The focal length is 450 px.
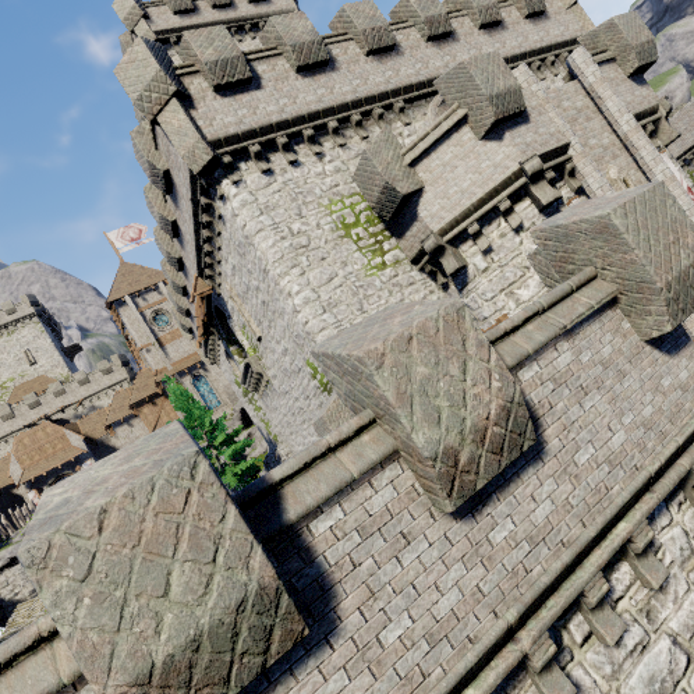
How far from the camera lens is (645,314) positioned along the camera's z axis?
5.89 m

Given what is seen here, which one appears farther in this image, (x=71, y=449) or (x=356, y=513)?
(x=71, y=449)

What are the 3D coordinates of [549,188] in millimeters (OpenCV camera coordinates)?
(5766, -4422, 12685)

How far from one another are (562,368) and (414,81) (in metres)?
15.7

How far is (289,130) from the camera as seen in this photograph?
599 inches

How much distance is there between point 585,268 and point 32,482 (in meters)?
50.4

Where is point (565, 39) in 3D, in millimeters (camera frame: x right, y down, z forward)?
(10060, -13976, 21054)

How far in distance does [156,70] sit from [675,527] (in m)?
16.5

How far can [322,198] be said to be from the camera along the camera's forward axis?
15.1m

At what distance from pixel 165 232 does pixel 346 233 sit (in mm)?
9697

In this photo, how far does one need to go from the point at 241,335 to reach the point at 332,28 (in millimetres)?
12773

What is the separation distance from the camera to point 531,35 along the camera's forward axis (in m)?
20.5

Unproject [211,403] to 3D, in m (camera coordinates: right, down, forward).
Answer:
(-13.12, 5.68, 43.99)

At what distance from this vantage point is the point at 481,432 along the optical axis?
4.37m

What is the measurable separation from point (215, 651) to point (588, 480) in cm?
434

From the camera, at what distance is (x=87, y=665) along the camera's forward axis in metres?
2.95

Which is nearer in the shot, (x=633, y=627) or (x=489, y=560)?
(x=489, y=560)

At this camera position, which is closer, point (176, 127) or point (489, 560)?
point (489, 560)

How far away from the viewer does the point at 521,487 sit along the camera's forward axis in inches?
189

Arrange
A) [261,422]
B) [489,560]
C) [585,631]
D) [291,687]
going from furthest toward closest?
[261,422] > [585,631] > [489,560] > [291,687]

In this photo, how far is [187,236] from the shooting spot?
19257 mm

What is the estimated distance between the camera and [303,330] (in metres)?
14.3

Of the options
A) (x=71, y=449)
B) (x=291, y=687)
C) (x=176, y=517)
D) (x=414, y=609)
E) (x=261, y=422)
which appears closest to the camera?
(x=176, y=517)
